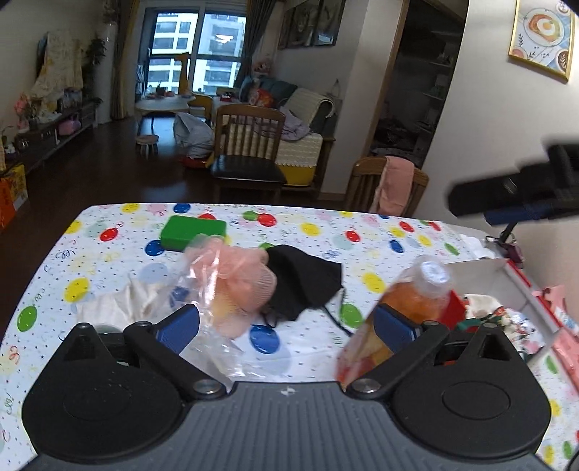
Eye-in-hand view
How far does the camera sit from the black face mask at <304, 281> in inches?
Estimated at 15.6 inches.
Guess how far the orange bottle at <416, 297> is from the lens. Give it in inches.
8.5 inches, roughly.
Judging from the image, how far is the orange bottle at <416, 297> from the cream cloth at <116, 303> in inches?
14.5 inches
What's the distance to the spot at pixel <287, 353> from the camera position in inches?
About 12.9 inches.
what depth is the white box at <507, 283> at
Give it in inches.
Estimated at 17.3 inches.
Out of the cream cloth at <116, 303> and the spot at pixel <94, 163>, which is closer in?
That would be the cream cloth at <116, 303>.
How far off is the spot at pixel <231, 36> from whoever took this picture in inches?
Approximately 139.2 inches.
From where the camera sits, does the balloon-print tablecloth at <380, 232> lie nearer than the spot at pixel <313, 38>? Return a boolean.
True
